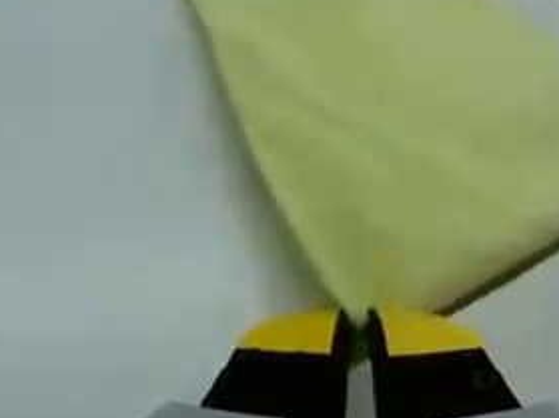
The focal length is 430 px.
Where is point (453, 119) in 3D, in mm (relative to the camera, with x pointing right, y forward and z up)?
(88, 198, 44)

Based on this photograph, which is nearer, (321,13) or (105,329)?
(105,329)

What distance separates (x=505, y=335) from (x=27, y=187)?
178 mm

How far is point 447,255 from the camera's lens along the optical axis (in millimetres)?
148

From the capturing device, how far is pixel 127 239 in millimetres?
126

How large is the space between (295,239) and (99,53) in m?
0.111

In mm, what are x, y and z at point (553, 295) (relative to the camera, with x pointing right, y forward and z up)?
(121, 162, -45)

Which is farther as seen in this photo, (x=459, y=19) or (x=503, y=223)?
(x=459, y=19)

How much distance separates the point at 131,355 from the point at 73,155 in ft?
0.224

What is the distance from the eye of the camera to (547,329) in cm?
15.1

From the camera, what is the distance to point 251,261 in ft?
0.445

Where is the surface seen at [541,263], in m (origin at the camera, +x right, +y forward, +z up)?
(0.120, 0.171, -0.030)

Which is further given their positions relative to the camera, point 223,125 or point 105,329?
point 223,125

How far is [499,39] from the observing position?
0.924 feet

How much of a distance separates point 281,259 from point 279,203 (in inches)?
0.78

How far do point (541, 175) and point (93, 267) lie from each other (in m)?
0.215

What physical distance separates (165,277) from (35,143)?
0.065m

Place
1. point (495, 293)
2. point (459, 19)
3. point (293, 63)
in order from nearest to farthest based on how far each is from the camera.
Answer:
point (495, 293), point (293, 63), point (459, 19)

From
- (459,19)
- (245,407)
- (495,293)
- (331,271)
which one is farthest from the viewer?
(459,19)

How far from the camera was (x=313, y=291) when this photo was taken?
13.6 centimetres

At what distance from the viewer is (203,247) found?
5.24 inches

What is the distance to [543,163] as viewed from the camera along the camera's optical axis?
0.676 feet

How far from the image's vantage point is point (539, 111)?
23.9 cm
